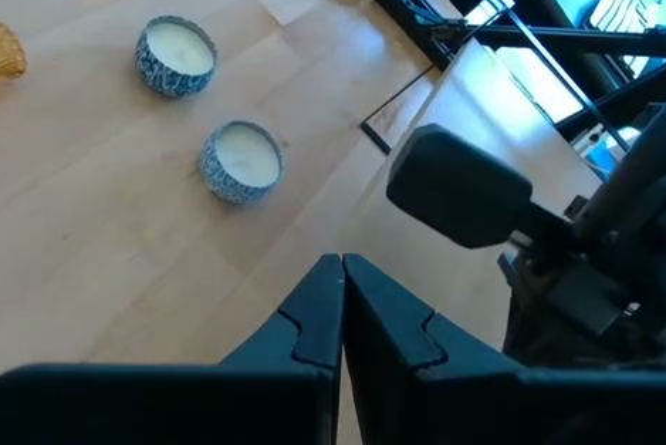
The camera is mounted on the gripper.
the candle stick holder at [175, 47] camera range (cm)	36.1
the candle stick holder at [175, 47] width estimate (cm)	6.3
distance from camera to the blue-patterned holder at [179, 84] (cm)	35.2
